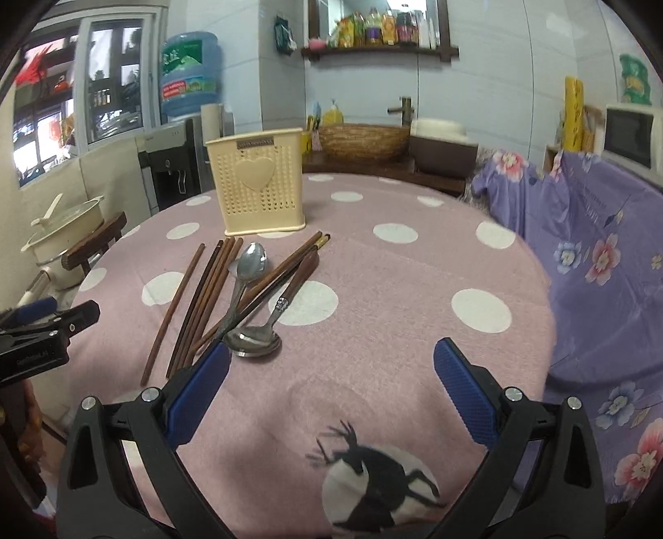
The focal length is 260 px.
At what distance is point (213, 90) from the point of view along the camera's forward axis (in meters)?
0.799

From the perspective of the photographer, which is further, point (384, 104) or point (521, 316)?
point (384, 104)

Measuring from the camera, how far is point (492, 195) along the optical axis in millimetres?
651

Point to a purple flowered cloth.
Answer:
(601, 257)

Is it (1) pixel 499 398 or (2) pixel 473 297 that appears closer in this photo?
(1) pixel 499 398

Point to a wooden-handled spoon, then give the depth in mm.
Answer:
[286,299], 249 mm

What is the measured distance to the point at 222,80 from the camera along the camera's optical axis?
2.746 feet

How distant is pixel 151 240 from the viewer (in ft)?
1.295

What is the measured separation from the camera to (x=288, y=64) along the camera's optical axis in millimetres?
920

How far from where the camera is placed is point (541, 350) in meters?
0.171

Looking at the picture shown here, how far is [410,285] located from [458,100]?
44.88 inches

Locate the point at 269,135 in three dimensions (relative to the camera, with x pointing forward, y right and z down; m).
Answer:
(0.308, -0.083, -0.181)

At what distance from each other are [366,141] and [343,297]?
0.722m

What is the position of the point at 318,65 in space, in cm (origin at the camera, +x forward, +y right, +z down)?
(102.2, -6.2, -105.9)

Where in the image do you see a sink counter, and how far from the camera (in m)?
(373, 167), 0.801 m

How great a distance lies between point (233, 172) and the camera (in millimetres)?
332

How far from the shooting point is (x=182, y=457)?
0.113m

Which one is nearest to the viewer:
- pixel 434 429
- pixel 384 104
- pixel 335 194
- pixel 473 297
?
pixel 434 429

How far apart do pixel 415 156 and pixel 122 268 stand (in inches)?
32.94

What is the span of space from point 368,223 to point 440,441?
1.107 feet
